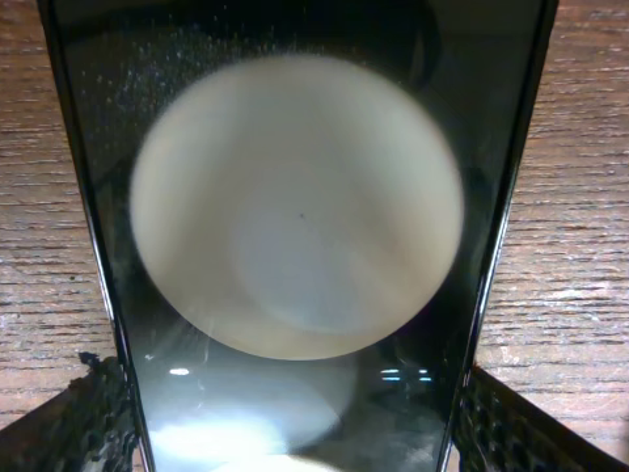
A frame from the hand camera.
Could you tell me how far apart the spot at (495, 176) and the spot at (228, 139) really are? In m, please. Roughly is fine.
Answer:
0.05 metres.
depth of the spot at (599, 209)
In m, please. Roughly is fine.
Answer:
0.08 metres.
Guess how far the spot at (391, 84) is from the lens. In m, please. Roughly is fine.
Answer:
0.07 metres.
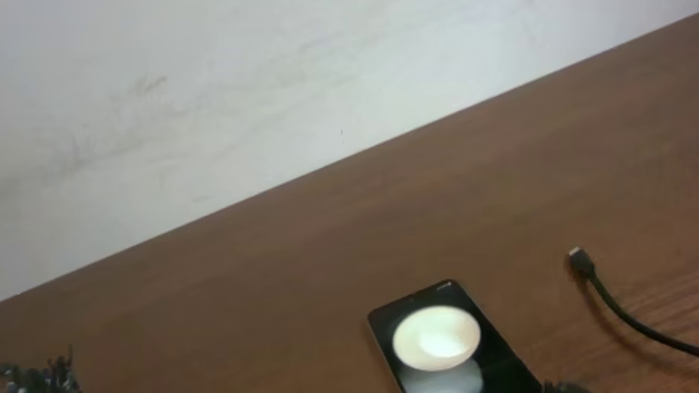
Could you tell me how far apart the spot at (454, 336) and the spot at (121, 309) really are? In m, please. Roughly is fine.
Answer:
0.34 metres.
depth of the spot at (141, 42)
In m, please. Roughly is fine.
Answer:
0.53 metres.
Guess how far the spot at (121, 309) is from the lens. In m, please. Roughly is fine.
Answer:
0.49 metres.
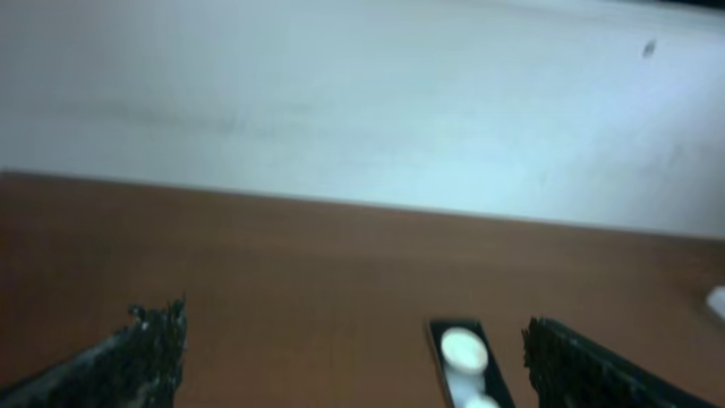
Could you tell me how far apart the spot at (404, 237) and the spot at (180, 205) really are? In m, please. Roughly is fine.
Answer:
0.38 metres.
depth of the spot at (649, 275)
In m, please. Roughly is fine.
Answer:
0.64 metres.
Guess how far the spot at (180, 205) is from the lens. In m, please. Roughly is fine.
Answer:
0.62 metres.
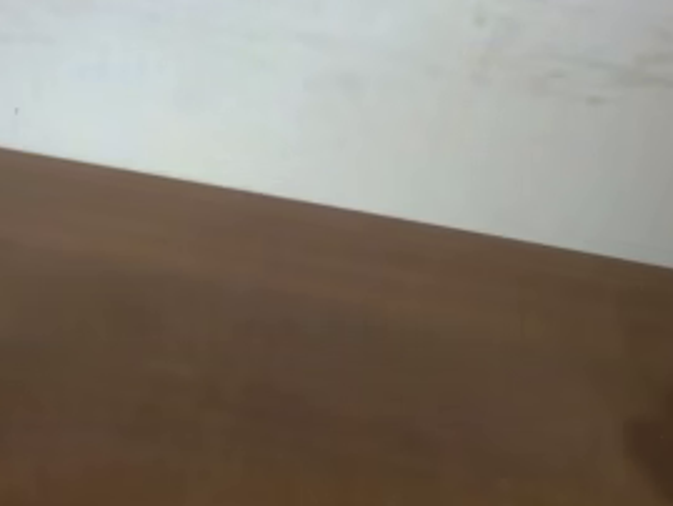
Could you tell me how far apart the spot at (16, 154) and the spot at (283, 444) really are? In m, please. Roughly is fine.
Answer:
0.40 metres.
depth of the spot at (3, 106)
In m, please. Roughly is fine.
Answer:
0.64 metres.
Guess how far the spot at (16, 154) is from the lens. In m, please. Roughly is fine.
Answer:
0.66 metres.
